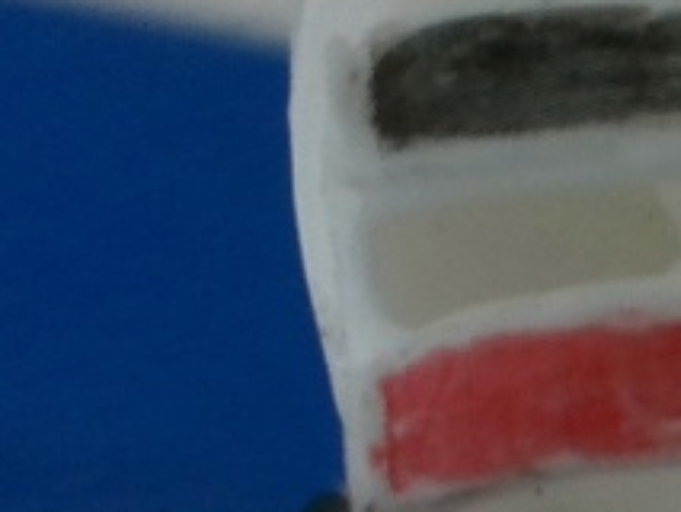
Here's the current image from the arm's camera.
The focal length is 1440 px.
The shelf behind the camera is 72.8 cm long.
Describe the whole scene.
This is a blurry close-up of a whitish object on the right with black, beige and red patches stacked one above another. A plain, deep blue area fills most of the left side, with a pale strip along the top.
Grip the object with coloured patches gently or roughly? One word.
Gently
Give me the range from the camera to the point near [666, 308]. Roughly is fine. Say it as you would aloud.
Nine centimetres
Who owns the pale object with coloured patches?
I can't tell from the photo who owns it.
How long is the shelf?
72.8 cm
